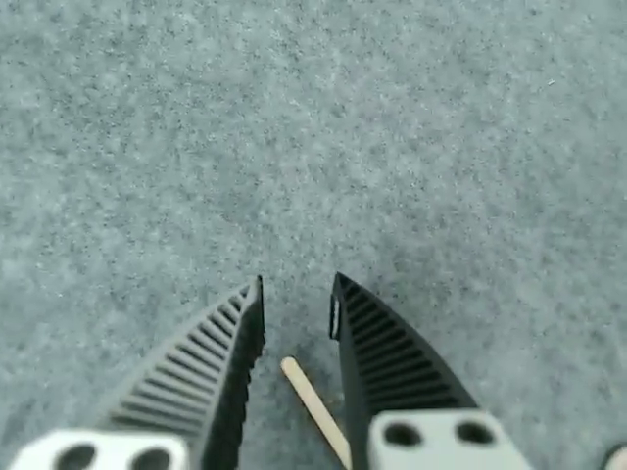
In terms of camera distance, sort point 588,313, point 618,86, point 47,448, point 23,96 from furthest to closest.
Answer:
point 618,86
point 588,313
point 23,96
point 47,448

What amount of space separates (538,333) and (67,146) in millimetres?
216

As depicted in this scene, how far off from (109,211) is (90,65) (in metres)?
0.066

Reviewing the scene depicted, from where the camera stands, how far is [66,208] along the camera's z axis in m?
0.168

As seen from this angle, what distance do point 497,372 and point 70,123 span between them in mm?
205

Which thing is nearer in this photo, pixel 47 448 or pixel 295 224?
pixel 47 448

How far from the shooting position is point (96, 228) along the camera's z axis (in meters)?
0.169

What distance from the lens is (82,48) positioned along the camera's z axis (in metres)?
0.188

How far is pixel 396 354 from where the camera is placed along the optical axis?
3.88 inches

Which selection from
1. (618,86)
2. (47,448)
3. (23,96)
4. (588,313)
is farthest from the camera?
(618,86)

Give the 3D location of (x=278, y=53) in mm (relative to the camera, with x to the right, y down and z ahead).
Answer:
(-16, -87, 211)

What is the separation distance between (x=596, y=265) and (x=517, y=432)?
9.3cm

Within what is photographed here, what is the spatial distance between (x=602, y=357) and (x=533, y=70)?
0.154 m

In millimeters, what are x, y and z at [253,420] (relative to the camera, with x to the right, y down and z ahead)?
(-22, 67, 163)

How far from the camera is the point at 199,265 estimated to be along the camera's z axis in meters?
0.175

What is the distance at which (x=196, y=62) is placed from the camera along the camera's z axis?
0.199 metres

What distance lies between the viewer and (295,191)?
193 mm

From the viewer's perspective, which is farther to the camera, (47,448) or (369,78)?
(369,78)

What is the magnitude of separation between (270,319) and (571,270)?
149 millimetres

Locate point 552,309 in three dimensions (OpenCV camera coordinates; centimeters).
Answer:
(11.2, 3.4, 20.7)

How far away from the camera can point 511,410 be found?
0.617 ft

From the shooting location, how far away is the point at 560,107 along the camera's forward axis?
9.60 inches

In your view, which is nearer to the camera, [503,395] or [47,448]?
[47,448]
